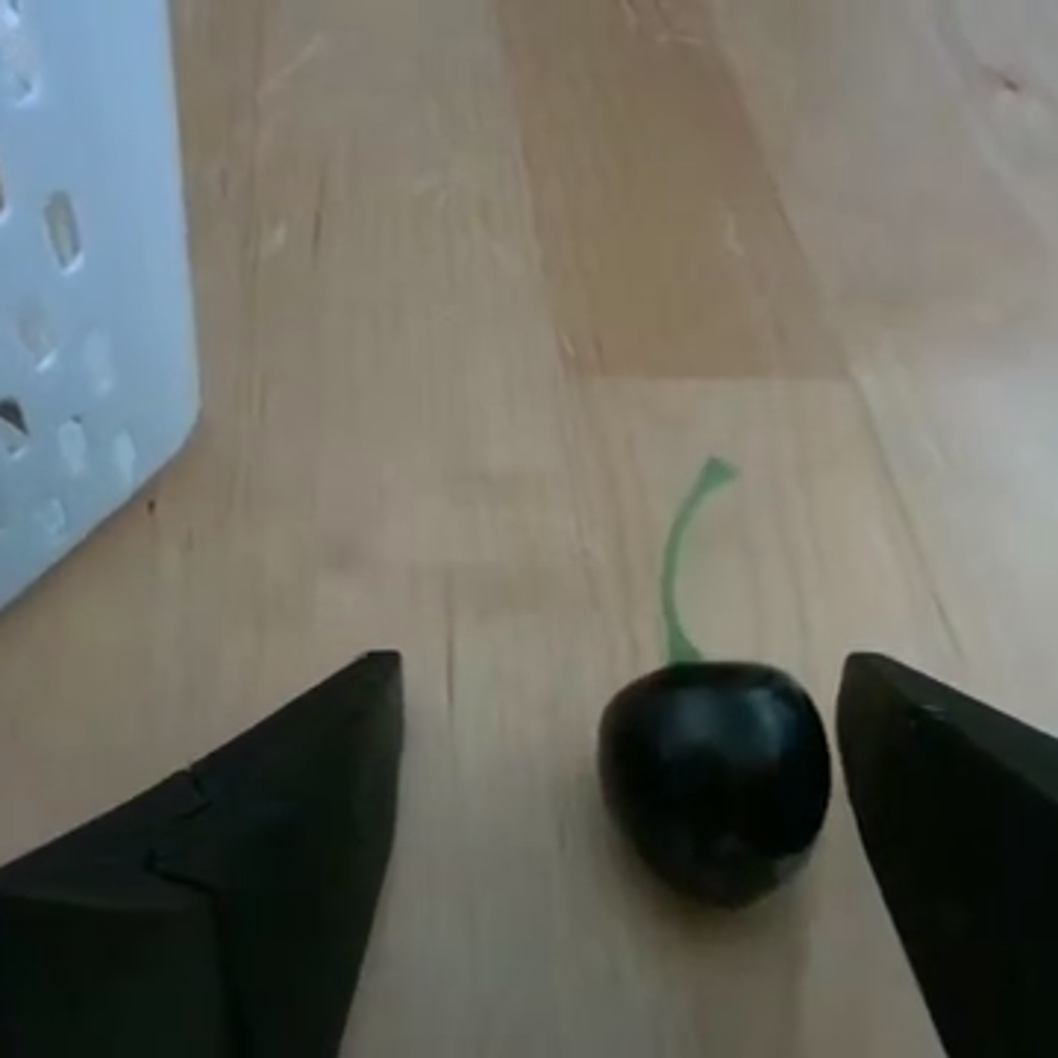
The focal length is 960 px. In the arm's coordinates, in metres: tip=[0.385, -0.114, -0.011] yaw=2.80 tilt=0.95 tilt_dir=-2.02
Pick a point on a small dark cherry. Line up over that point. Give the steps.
Small dark cherry: pixel (715, 771)
Where the gripper would land: (605, 705)
Gap right in the picture ≈ 0.003 m
Gap up in the picture ≈ -0.016 m
Picture right, in the arm's axes = (cos(yaw), sin(yaw)) = (cos(2.80), sin(2.80)) = (-0.942, 0.335)
Picture up, in the arm's axes = (-sin(yaw), cos(yaw)) = (-0.335, -0.942)
Move = gap right * picture right + gap up * picture up = 0.003 * (-0.942, 0.335) + (-0.016) * (-0.335, -0.942) = (0.003, 0.016) m
Target = tip + move = (0.385, -0.114) + (0.003, 0.016) = (0.388, -0.098) m
Distance to move = sqrt(0.003^2 + 0.016^2) = 0.016 m
Lined up already (within 0.02 m)? 0.016 < 0.02, so yes
